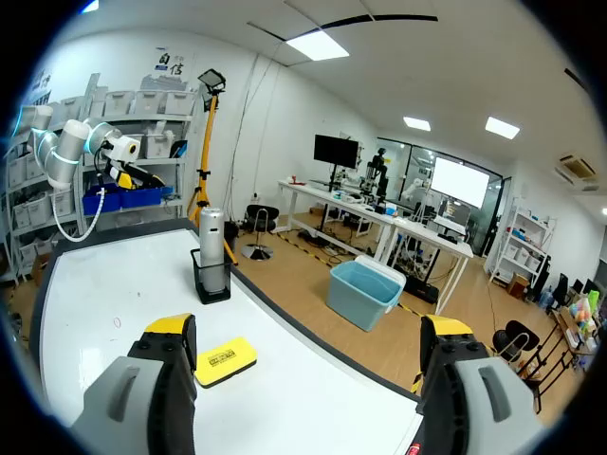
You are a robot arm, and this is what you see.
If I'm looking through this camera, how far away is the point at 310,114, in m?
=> 3.23
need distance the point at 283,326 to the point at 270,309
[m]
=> 0.06
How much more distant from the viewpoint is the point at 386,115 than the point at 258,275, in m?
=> 2.08
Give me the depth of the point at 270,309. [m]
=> 0.41
